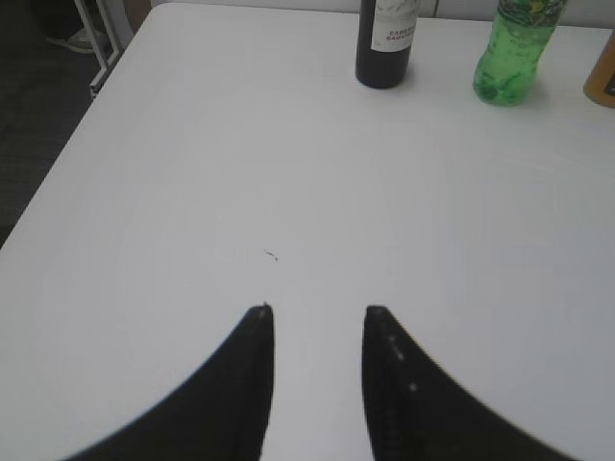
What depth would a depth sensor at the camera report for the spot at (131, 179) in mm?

411 mm

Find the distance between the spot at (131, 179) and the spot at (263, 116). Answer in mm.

142 mm

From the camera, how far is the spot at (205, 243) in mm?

372 mm

